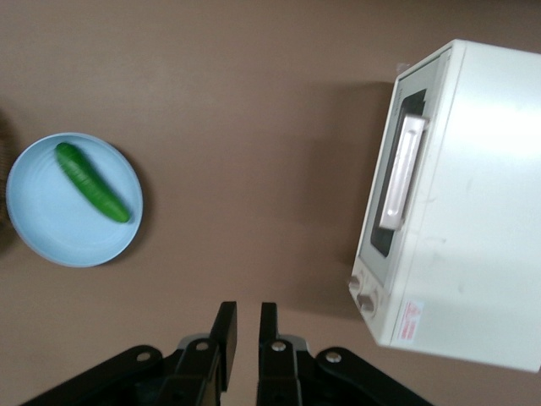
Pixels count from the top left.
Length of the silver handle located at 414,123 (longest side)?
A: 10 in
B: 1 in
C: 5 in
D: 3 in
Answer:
C
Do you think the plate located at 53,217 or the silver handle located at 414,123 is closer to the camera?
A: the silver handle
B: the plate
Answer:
A
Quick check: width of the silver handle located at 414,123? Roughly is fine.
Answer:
1 in.
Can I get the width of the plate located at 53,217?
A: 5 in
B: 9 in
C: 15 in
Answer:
B
